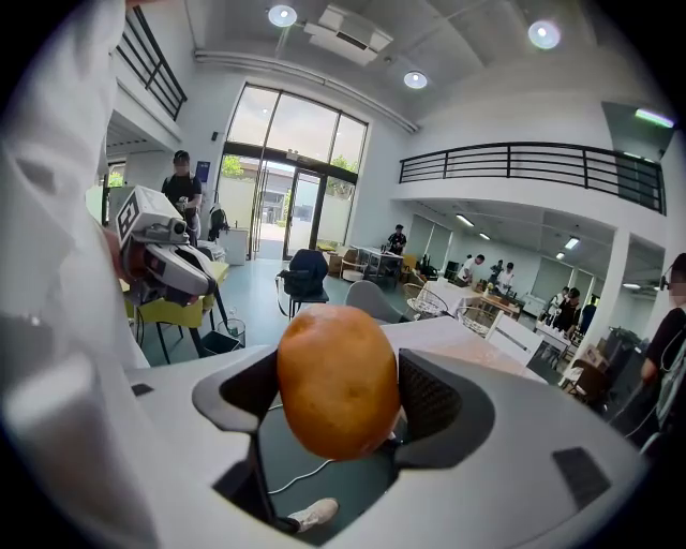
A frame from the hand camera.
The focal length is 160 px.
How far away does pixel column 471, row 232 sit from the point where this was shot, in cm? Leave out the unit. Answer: 558.1
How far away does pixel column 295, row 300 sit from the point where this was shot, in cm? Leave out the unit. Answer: 146.9
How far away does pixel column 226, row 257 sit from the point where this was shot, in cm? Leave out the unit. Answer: 294.7
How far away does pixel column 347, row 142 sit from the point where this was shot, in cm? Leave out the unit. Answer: 376.9
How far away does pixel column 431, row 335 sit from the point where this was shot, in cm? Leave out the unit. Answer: 67.0
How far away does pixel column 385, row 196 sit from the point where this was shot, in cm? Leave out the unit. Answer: 454.5
